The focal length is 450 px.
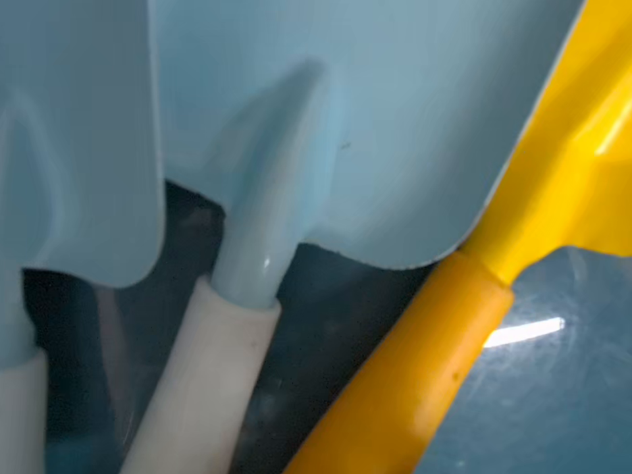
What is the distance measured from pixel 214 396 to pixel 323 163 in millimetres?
48

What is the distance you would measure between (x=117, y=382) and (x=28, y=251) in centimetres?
3.5

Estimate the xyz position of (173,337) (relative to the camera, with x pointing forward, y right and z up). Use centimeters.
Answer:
(10.6, -3.2, -2.2)

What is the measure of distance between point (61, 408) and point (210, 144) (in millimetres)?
68

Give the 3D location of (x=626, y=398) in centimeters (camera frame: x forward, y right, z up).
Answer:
(12.5, 9.0, -4.3)

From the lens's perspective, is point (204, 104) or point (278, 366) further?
point (278, 366)

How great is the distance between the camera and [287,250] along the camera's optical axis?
0.300ft

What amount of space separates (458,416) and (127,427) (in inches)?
3.30

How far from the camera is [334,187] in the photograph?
9.3 cm

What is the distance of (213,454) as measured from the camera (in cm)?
9.4

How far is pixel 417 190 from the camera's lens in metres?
0.092

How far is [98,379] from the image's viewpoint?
106 millimetres

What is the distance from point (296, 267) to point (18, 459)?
0.211ft

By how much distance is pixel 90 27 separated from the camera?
7.6 centimetres

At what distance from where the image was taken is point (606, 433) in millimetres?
129

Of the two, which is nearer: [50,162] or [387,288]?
[50,162]

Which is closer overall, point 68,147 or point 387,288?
point 68,147

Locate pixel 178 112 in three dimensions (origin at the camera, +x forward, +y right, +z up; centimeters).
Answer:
(8.6, -2.5, 2.1)

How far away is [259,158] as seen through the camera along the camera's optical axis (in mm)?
87

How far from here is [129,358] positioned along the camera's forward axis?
0.105 meters

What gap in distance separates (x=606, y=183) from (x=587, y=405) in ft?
0.209
